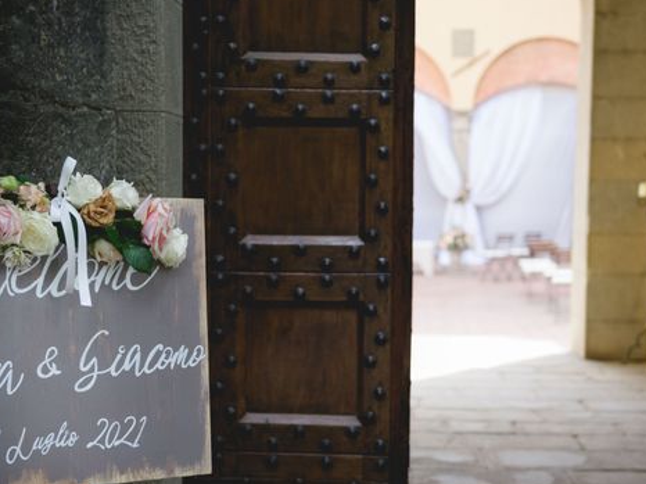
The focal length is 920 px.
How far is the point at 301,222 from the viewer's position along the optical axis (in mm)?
2497

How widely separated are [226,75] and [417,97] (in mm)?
12963

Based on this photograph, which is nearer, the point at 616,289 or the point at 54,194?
the point at 54,194

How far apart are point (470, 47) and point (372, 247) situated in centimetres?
1304

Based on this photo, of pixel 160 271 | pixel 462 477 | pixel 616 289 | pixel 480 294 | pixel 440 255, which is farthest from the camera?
pixel 440 255

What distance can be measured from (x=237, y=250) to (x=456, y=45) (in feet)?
42.9

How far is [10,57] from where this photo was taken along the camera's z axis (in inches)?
86.2

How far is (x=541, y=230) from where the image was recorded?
50.0 ft

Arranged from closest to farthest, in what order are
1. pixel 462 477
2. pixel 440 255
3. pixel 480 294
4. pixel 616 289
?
pixel 462 477 < pixel 616 289 < pixel 480 294 < pixel 440 255

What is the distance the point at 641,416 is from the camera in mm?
4685

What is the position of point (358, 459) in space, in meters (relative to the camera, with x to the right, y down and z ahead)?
(0.10, 0.60, 2.51)

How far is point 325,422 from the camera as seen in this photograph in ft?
8.23

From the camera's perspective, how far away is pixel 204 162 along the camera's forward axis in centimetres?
248

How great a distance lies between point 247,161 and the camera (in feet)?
8.19

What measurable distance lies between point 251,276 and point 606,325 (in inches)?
176

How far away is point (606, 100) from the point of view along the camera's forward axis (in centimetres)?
627

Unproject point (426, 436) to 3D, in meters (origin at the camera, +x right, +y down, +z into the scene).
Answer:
(0.48, 0.91, 4.27)

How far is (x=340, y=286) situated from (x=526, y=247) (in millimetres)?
12557

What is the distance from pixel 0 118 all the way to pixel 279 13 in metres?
0.77

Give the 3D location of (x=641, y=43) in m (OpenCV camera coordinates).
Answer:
(2.18, -1.36, 6.26)

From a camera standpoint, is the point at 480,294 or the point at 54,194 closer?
the point at 54,194

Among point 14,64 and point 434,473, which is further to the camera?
point 434,473

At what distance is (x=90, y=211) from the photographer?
171 centimetres
